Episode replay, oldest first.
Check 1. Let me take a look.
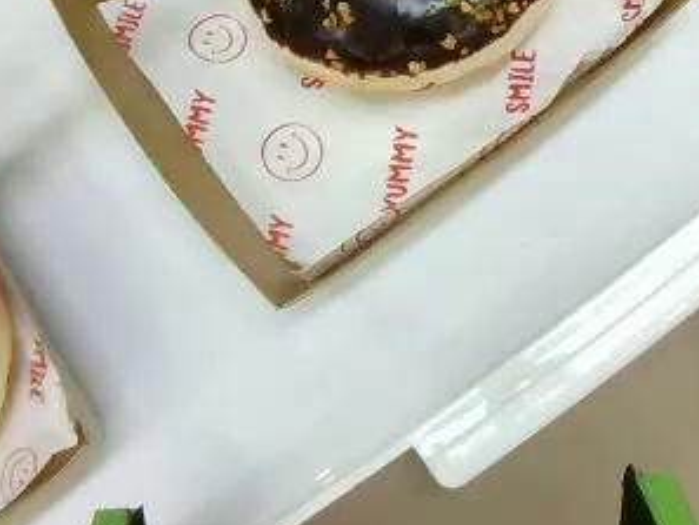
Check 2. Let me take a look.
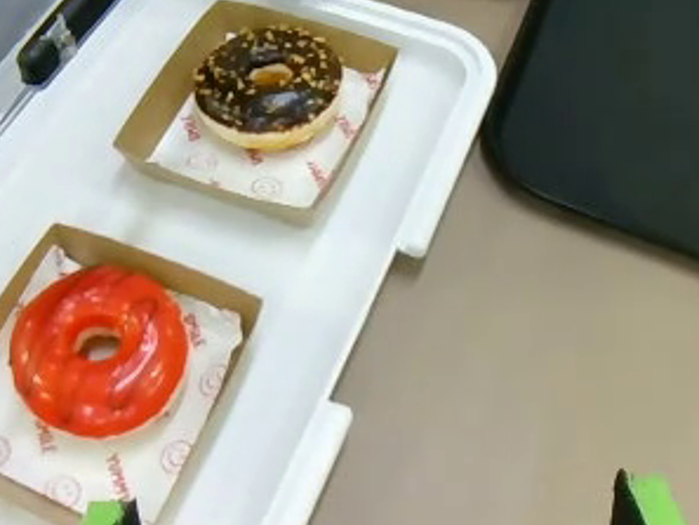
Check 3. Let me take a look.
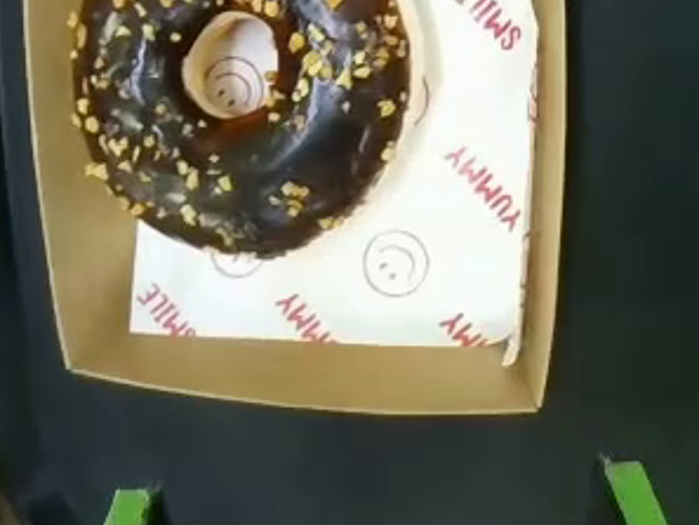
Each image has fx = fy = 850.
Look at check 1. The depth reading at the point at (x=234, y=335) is 243 mm.
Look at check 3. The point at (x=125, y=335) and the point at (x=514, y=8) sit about 139 mm from each other.
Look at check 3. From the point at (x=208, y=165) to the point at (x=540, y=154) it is 81 mm.
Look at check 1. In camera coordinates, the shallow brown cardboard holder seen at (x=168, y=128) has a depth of 243 mm.
